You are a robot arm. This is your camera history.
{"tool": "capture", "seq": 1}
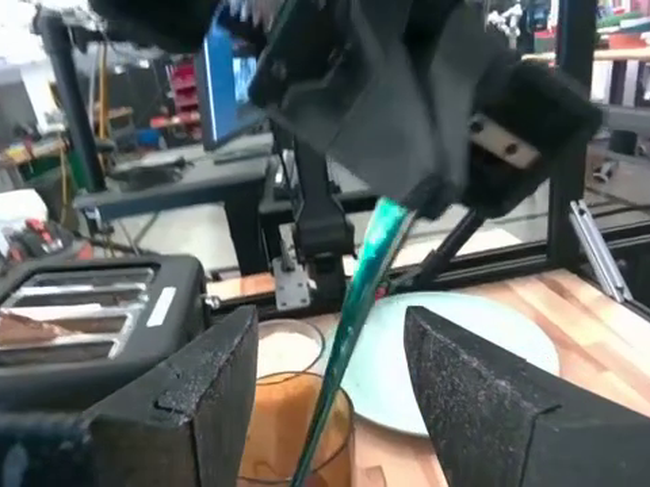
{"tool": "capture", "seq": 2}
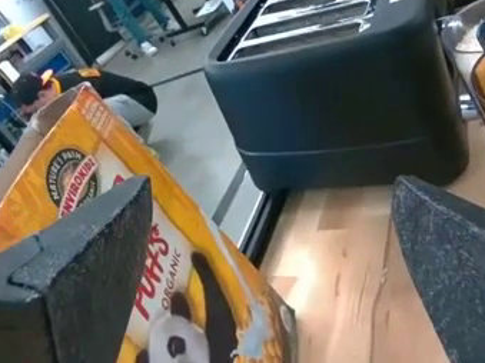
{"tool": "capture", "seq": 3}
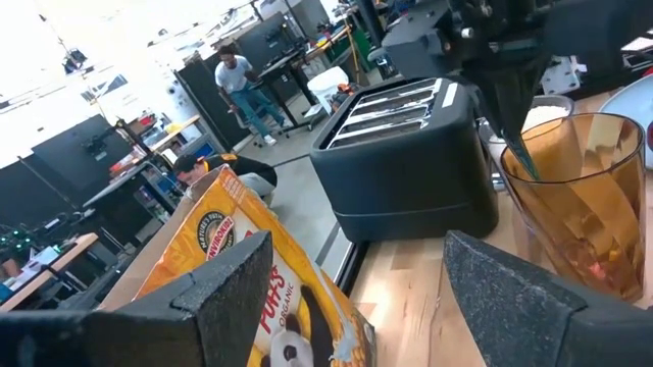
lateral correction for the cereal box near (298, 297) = left
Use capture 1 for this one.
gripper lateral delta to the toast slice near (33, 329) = left by 238 millimetres
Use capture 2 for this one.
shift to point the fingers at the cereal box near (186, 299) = left by 38 millimetres, down by 149 millimetres
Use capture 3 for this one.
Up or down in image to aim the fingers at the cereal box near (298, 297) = down
